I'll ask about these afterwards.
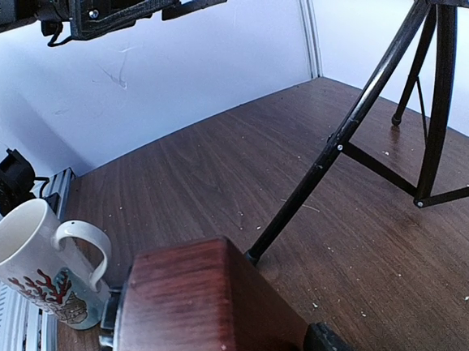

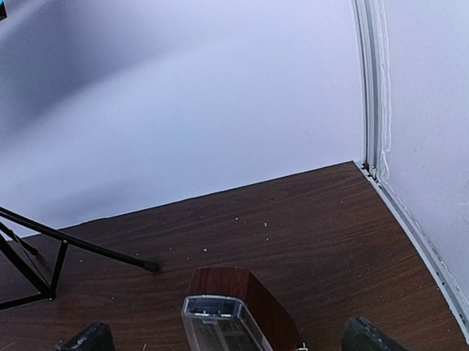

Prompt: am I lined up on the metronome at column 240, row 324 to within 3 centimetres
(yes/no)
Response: No

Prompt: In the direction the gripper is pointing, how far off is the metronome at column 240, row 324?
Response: 4.2 centimetres

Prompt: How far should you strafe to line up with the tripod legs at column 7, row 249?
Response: 35.6 centimetres left

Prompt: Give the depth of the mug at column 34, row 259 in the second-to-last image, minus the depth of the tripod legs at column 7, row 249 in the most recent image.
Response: -15.3 centimetres

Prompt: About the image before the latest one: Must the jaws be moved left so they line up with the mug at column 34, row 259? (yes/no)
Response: Yes

